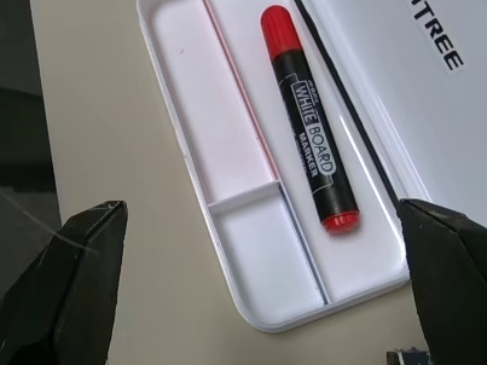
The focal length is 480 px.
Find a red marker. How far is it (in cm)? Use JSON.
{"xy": [334, 200], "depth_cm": 21.5}
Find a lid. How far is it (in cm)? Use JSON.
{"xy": [483, 94], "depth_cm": 18.4}
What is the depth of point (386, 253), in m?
0.215
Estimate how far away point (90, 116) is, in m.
0.252
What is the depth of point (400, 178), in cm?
21.7
